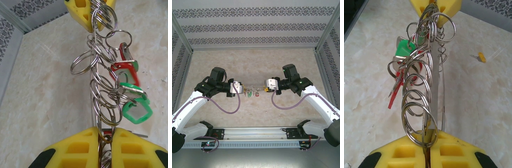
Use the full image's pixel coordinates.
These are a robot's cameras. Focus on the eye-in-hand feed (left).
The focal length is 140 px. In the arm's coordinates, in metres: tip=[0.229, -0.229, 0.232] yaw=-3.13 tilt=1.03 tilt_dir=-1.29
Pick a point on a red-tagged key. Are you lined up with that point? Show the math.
Red-tagged key: at (125, 69)
Where the gripper would land if it went straight down: (150, 153)
Offset right in the image: about 0.018 m (as if seen from straight overhead; perspective puts the point's pixel left of the landing spot)
Offset up in the image: about 0.051 m
Image right, in the arm's axes = (cos(yaw), sin(yaw)) = (cos(-3.13), sin(-3.13)) = (-1.000, -0.012)
Image up, in the arm's axes = (-sin(yaw), cos(yaw)) = (0.012, -1.000)
Move = offset right * image right + offset up * image up = 0.018 * (-1.000, -0.012) + 0.051 * (0.012, -1.000) = (-0.017, -0.051) m
New position = tip + move = (0.229, -0.229) + (-0.017, -0.051) = (0.212, -0.280) m
Length of the move = sqrt((-0.017)^2 + (-0.051)^2) = 0.054 m
Lined up (within 0.02 m)? 0.054 >= 0.02, so no
